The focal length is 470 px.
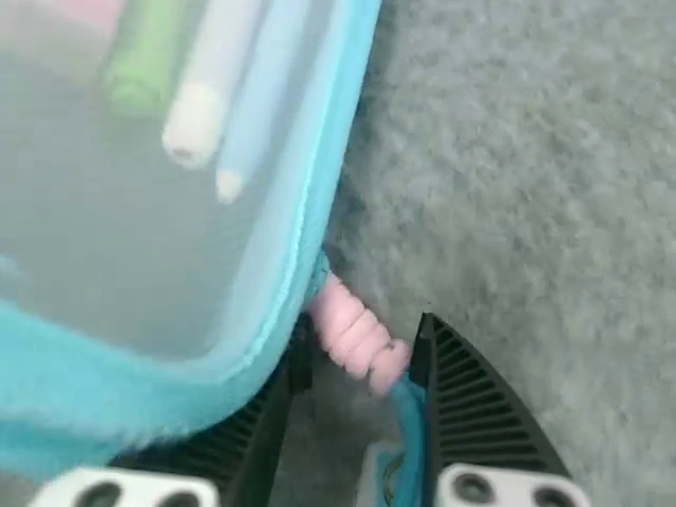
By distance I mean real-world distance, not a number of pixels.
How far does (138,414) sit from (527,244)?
0.427 ft

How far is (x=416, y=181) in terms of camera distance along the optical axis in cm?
15.2

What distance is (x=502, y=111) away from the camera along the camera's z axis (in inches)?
6.81

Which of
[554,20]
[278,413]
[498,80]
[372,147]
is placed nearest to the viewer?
[278,413]

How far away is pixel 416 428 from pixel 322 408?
2.7cm

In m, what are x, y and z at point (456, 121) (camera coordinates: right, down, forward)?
(0.038, -0.045, 0.164)

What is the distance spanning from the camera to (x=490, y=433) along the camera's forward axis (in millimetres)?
85

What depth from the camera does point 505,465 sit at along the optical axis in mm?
78

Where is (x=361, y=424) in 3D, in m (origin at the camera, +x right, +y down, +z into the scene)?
(0.004, 0.045, 0.127)

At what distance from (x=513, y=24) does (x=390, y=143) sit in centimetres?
8.3

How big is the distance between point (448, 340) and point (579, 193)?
0.10 metres

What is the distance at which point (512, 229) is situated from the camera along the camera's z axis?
0.16m

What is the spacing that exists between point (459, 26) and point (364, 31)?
63mm

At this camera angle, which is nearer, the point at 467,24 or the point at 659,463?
the point at 659,463

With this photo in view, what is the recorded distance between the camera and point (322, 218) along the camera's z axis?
109mm

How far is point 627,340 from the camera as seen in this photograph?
0.16 meters

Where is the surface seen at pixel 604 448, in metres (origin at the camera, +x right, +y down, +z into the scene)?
(0.080, 0.060, 0.148)

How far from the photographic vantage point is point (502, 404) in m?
0.09

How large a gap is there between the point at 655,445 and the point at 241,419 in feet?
0.46

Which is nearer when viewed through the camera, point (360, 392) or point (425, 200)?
point (360, 392)

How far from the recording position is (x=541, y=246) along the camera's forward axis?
0.16 m

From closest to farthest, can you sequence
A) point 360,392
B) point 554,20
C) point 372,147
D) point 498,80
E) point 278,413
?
point 278,413
point 360,392
point 372,147
point 498,80
point 554,20
